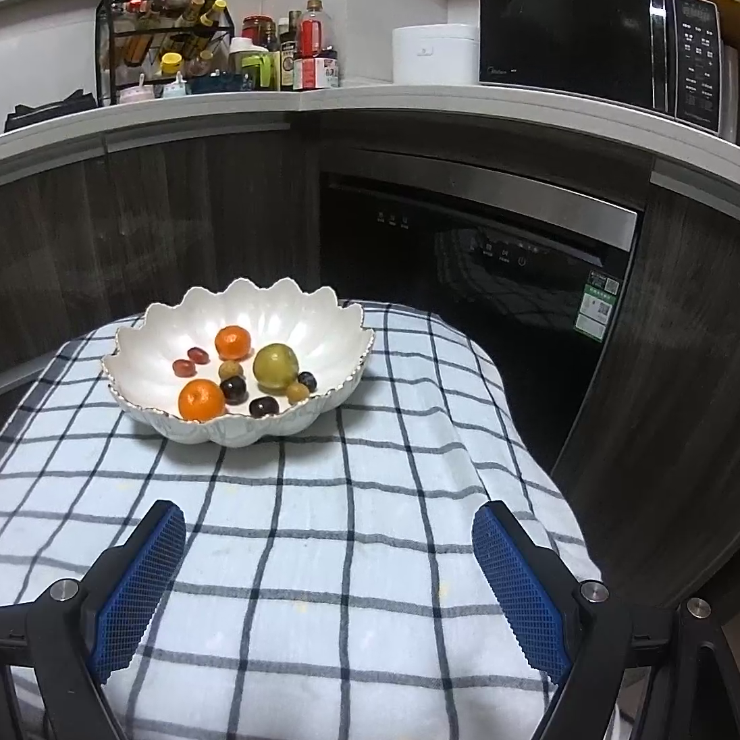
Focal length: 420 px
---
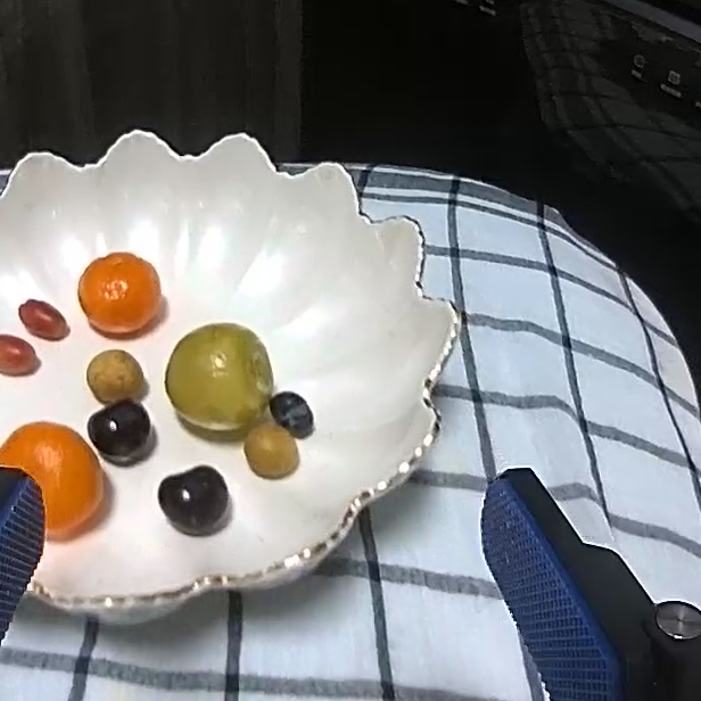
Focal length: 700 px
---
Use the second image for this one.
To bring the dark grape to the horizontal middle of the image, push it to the right.
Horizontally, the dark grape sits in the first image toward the left.
